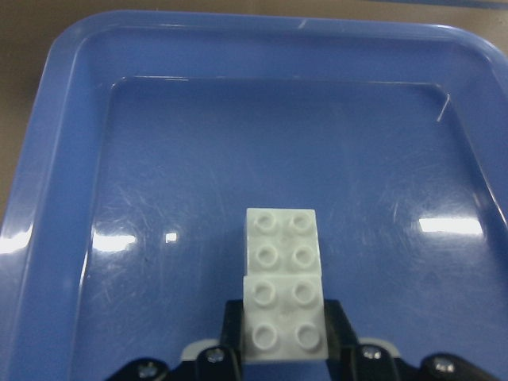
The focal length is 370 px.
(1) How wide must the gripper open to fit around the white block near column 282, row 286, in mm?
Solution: 32
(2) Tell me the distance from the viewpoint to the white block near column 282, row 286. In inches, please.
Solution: 5.9
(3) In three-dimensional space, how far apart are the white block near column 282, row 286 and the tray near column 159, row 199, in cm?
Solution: 8.0
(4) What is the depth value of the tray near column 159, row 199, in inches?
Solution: 7.4
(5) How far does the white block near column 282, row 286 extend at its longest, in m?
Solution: 0.063
